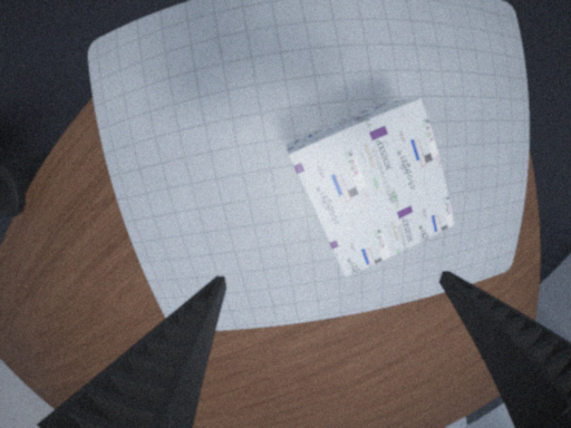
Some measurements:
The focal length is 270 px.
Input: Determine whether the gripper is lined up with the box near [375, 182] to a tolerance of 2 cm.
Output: no
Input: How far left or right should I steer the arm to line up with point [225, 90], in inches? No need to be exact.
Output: Estimate: 3 in left.
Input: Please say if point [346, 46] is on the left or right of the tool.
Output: I'd say right.
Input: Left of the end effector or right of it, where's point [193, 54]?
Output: Left, judging by the image.
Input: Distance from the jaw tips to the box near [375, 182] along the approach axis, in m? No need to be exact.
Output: 0.12 m along the approach axis.
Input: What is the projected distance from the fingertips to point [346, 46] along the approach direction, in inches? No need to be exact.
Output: Still 8 in.
